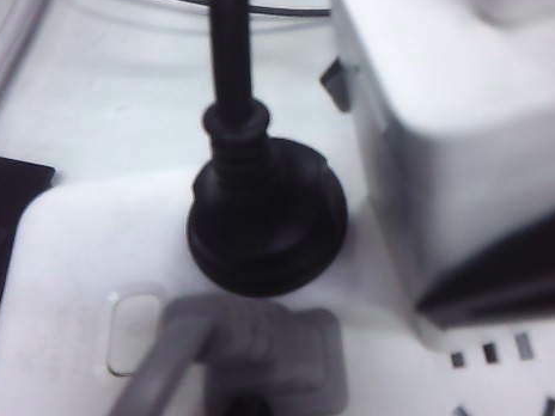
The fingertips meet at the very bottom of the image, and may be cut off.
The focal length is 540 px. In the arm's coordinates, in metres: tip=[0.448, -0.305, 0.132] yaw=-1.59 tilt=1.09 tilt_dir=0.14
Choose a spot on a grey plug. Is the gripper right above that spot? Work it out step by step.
Grey plug: pixel (270, 359)
Going straight down, the gripper lands at: (250, 405)
Error right in the image ~ 0.003 m
Error up in the image ~ 0.008 m
Image right, in the arm's axes = (cos(yaw), sin(yaw)) = (cos(-1.59), sin(-1.59)) = (-0.019, -1.000)
Image up, in the arm's axes = (-sin(yaw), cos(yaw)) = (1.000, -0.019)
Move = error right * image right + error up * image up = 0.003 * (-0.019, -1.000) + 0.008 * (1.000, -0.019) = (0.008, -0.003) m
Goal = tip + move = (0.448, -0.305) + (0.008, -0.003) = (0.456, -0.308) m
Distance to move = sqrt(0.008**2 + (-0.003)**2) = 0.009 m
Lined up (within 0.02 m)? 0.009 < 0.02, so yes
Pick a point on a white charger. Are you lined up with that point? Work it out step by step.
White charger: pixel (485, 128)
Going straight down, the gripper lands at: (250, 405)
Error right in the image ~ 0.042 m
Error up in the image ~ 0.015 m
Image right, in the arm's axes = (cos(yaw), sin(yaw)) = (cos(-1.59), sin(-1.59)) = (-0.019, -1.000)
Image up, in the arm's axes = (-sin(yaw), cos(yaw)) = (1.000, -0.019)
Move = error right * image right + error up * image up = 0.042 * (-0.019, -1.000) + 0.015 * (1.000, -0.019) = (0.014, -0.042) m
Goal = tip + move = (0.448, -0.305) + (0.014, -0.042) = (0.462, -0.347) m
Distance to move = sqrt(0.014**2 + (-0.042)**2) = 0.044 m
Lined up (within 0.02 m)? 0.044 >= 0.02, so no
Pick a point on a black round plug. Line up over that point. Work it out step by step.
Black round plug: pixel (266, 215)
Going straight down, the gripper lands at: (250, 405)
Error right in the image ~ 0.004 m
Error up in the image ~ 0.032 m
Image right, in the arm's axes = (cos(yaw), sin(yaw)) = (cos(-1.59), sin(-1.59)) = (-0.019, -1.000)
Image up, in the arm's axes = (-sin(yaw), cos(yaw)) = (1.000, -0.019)
Move = error right * image right + error up * image up = 0.004 * (-0.019, -1.000) + 0.032 * (1.000, -0.019) = (0.032, -0.005) m
Goal = tip + move = (0.448, -0.305) + (0.032, -0.005) = (0.480, -0.310) m
Distance to move = sqrt(0.032**2 + (-0.005)**2) = 0.032 m
Lined up to begin with (within 0.02 m)? 0.032 >= 0.02, so no
